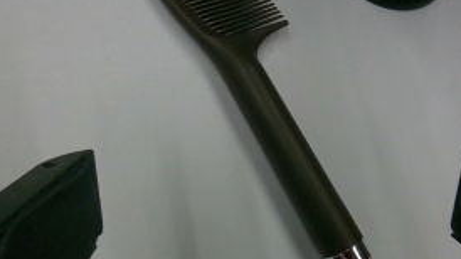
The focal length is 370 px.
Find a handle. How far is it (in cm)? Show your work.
Position in the image: (325, 217)
Opposite edges: (275, 167), (309, 148)
Apparent size = sqrt((309 - 275)^2 + (167 - 148)^2) = 39 px
True size ≈ 1.7 cm
Depth = focal length * true size / apparent size = 370 * 1.7 / 39 = 16.1 cm
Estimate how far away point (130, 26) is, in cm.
17.0
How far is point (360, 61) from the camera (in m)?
0.192
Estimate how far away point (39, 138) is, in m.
0.150
